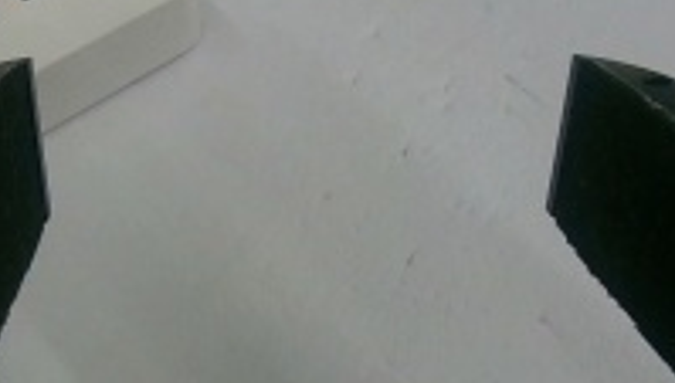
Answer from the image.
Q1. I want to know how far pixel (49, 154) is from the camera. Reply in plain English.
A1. Its depth is about 8.1 inches.

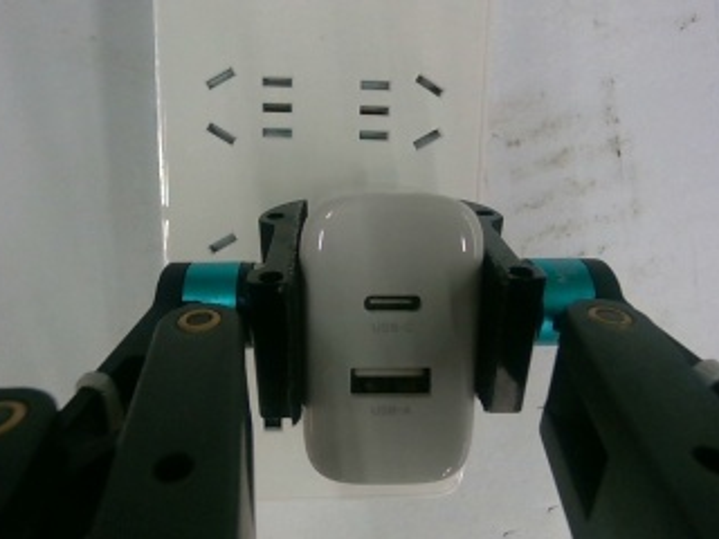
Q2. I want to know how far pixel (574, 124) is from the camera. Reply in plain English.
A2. Its depth is about 6.5 inches.

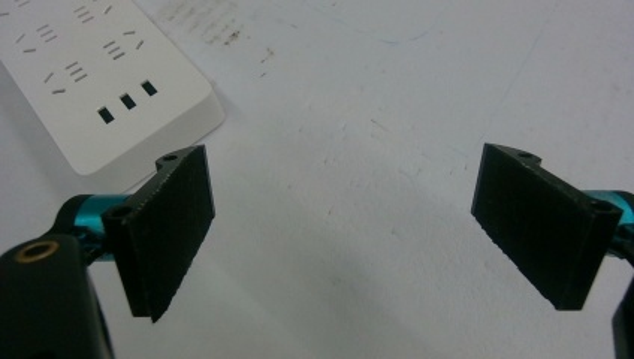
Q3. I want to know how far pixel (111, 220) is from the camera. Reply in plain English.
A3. Its depth is about 2.6 inches.

